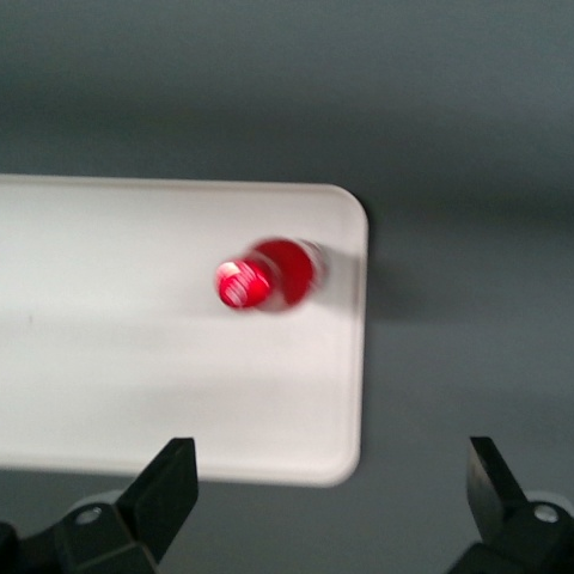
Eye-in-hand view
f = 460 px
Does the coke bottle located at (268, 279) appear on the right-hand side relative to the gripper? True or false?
false

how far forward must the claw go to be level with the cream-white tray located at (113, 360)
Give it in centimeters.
25.8 centimeters

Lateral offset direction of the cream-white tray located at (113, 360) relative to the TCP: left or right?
left

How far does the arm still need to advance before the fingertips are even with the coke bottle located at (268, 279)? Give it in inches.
3.5 inches

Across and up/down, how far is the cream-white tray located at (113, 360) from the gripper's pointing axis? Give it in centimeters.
left by 21.3 centimeters, then down by 4.7 centimeters

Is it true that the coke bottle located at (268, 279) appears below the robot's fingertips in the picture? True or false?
false

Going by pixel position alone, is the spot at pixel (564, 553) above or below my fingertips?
below

